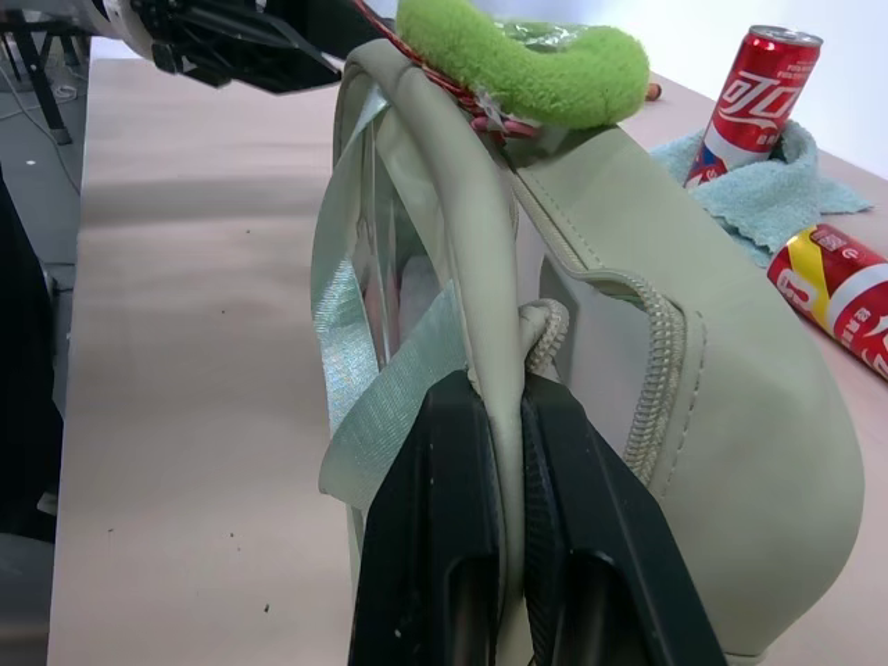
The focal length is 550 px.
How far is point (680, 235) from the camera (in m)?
0.116
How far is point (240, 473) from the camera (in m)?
0.240
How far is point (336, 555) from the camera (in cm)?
21.5
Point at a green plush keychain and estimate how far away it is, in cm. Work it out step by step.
Location: (577, 79)
Edge pixels: (407, 43), (647, 89)
Span in pixels = √((647 - 407)² + (89 - 43)²) = 244 px
Real span ≈ 6.4 cm
Distance = focal length × real span / span in pixels = 550 × 6.4 / 244 = 14.4 cm
